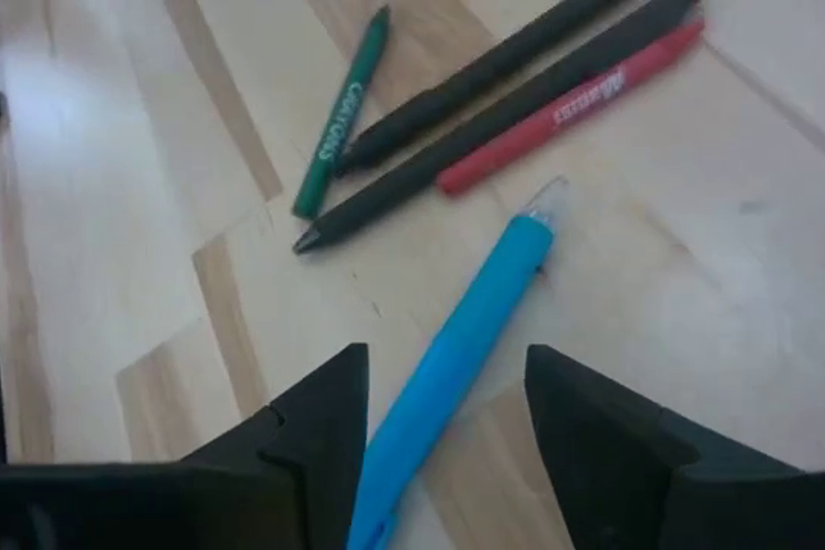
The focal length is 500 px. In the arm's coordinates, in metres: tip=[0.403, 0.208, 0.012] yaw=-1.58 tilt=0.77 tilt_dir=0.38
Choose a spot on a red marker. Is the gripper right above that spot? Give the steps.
Red marker: at (585, 100)
Going straight down, the gripper lands at: (470, 375)
Offset right in the picture ≈ 0.037 m
Offset up in the picture ≈ 0.080 m
Picture right, in the arm's axes = (cos(yaw), sin(yaw)) = (cos(-1.58), sin(-1.58)) = (-0.009, -1.000)
Picture up, in the arm's axes = (-sin(yaw), cos(yaw)) = (1.000, -0.009)
Move = offset right * picture right + offset up * picture up = 0.037 * (-0.009, -1.000) + 0.080 * (1.000, -0.009) = (0.080, -0.038) m
New position = tip + move = (0.403, 0.208) + (0.080, -0.038) = (0.483, 0.170) m
Distance to move = sqrt(0.080^2 + (-0.038)^2) = 0.089 m
Lined up (within 0.02 m)? 0.089 >= 0.02, so no
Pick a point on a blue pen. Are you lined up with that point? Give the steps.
Blue pen: at (439, 384)
Going straight down, the gripper lands at: (470, 375)
Offset right in the picture ≈ -0.008 m
Offset up in the picture ≈ -0.002 m
Picture right, in the arm's axes = (cos(yaw), sin(yaw)) = (cos(-1.58), sin(-1.58)) = (-0.009, -1.000)
Picture up, in the arm's axes = (-sin(yaw), cos(yaw)) = (1.000, -0.009)
Move = offset right * picture right + offset up * picture up = -0.008 * (-0.009, -1.000) + (-0.002) * (1.000, -0.009) = (-0.002, 0.008) m
New position = tip + move = (0.403, 0.208) + (-0.002, 0.008) = (0.401, 0.216) m
Distance to move = sqrt((-0.002)^2 + 0.008^2) = 0.008 m
Lined up (within 0.02 m)? 0.008 < 0.02, so yes
